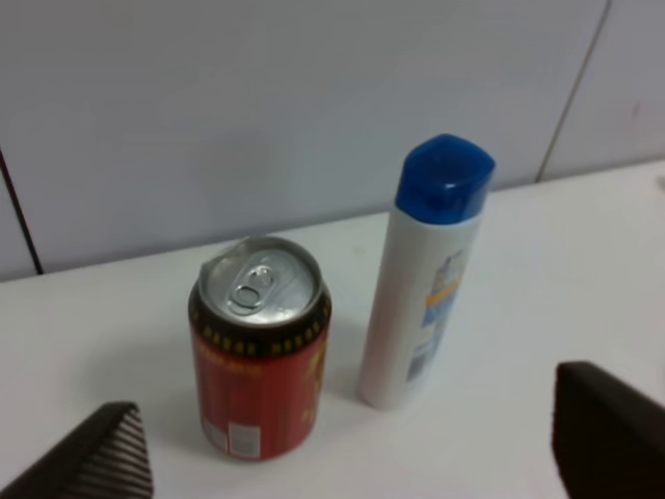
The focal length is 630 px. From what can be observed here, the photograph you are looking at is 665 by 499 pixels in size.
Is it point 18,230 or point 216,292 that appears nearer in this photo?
point 216,292

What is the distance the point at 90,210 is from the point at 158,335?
0.103 metres

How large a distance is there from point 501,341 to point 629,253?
0.181 m

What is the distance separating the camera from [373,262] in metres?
0.468

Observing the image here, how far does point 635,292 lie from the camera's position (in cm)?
49.5

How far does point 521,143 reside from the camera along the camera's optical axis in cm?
56.4

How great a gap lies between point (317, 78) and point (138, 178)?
0.449 ft

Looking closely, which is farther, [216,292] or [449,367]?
[449,367]

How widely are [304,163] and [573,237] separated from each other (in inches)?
9.40

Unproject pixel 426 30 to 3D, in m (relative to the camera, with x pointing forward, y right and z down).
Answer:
(0.436, 0.061, -0.152)

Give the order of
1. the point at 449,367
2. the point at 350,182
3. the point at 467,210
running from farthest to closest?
1. the point at 350,182
2. the point at 449,367
3. the point at 467,210

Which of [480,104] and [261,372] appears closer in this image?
[261,372]

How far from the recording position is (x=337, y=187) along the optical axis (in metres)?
0.502

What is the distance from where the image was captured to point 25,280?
0.396 m

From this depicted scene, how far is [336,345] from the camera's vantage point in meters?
0.399

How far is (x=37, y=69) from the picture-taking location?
34.4 centimetres

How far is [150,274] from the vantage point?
41.8cm

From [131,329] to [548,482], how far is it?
0.837 ft

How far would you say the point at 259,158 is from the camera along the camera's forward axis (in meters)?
0.453

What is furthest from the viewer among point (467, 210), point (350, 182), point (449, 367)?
point (350, 182)

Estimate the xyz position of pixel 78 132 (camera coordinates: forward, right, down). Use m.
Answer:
(0.381, -0.156, -0.072)

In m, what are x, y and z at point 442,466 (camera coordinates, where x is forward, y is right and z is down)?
(0.347, 0.057, 0.117)

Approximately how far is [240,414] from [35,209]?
0.211 m
